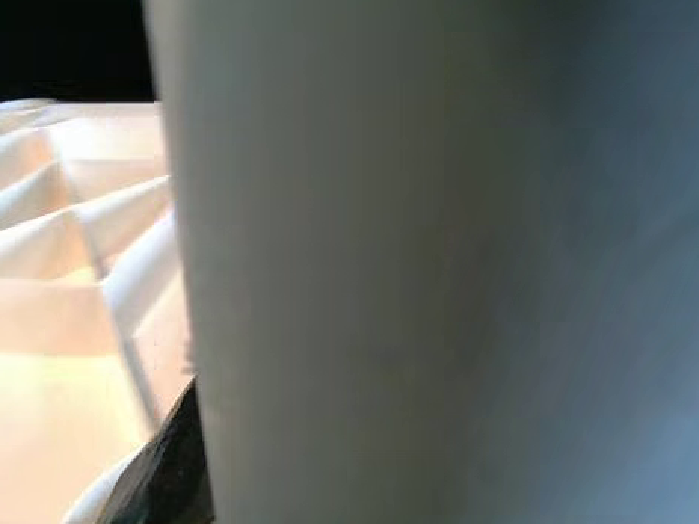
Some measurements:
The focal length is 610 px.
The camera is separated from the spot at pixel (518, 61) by 48 millimetres.
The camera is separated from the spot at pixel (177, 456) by 66 millimetres.
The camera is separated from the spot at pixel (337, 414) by 60 millimetres.
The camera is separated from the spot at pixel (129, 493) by 64 millimetres.
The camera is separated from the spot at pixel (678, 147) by 50 millimetres.
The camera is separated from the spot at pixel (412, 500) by 61 millimetres.
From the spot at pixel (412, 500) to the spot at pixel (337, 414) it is 12 millimetres.
